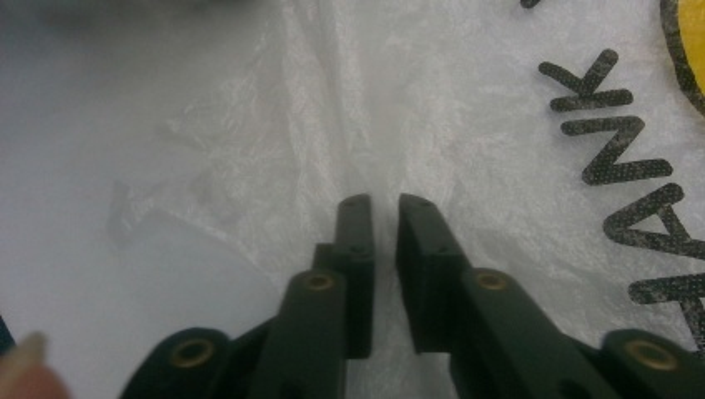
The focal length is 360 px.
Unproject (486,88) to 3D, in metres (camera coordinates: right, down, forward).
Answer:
(0.043, -0.036, 0.116)

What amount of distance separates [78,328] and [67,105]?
8.3 centimetres

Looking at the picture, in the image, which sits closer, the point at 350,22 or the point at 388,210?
the point at 388,210

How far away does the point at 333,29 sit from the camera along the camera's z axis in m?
0.128

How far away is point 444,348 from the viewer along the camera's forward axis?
7.6 centimetres

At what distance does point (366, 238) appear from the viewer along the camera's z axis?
0.079 metres

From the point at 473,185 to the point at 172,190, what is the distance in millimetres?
98

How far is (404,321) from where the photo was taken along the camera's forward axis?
92 mm

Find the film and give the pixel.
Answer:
(250, 123)

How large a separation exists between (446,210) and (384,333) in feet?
0.119

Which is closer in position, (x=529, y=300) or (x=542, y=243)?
(x=529, y=300)

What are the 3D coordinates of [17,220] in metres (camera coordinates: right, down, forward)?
(-0.114, 0.007, 0.123)

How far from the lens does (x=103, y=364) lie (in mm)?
108

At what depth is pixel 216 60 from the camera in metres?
0.139

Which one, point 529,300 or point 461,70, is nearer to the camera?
point 529,300

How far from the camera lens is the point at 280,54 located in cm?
13.9

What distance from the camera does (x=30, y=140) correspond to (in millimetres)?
132

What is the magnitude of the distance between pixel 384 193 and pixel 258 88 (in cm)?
6.8
